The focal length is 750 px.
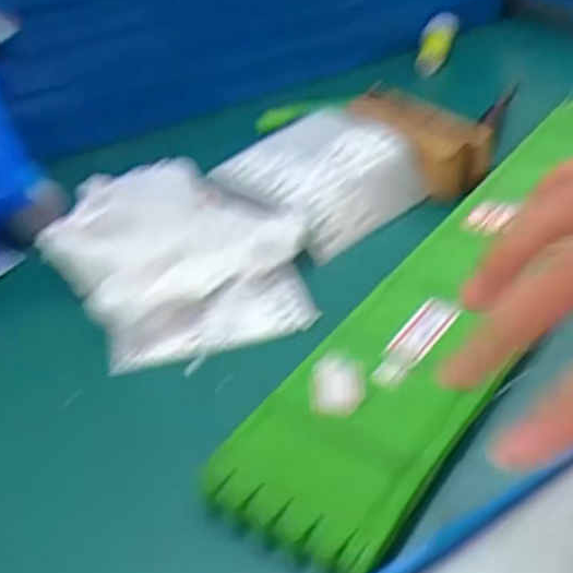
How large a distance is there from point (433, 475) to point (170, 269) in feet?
0.548

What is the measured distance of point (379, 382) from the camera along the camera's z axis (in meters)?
0.278

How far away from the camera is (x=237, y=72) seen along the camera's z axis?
0.539 m

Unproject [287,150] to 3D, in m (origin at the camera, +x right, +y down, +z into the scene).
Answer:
(0.001, -0.076, 0.411)

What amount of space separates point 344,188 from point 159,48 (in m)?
0.192

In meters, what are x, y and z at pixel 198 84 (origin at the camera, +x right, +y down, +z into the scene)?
(-0.063, -0.143, 0.526)

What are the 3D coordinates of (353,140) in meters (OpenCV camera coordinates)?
(0.037, -0.081, 0.409)

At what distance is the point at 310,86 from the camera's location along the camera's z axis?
57.4cm

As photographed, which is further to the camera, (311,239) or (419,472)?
(311,239)

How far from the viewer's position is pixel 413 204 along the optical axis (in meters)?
0.398

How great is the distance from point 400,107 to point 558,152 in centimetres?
9.8

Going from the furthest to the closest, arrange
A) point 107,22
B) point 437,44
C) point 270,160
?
point 437,44 → point 107,22 → point 270,160

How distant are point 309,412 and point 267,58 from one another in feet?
1.146

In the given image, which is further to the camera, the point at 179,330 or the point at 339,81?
the point at 339,81

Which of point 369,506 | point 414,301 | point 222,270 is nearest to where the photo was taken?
point 369,506

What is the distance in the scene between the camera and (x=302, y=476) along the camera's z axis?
9.66 inches

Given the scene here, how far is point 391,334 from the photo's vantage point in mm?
301

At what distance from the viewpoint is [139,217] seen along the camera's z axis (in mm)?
381

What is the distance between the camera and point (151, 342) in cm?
32.4

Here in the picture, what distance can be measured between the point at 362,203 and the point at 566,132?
15.1 centimetres

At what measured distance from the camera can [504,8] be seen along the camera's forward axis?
644 mm

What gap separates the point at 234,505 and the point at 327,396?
0.053 m

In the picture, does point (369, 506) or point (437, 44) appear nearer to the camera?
point (369, 506)
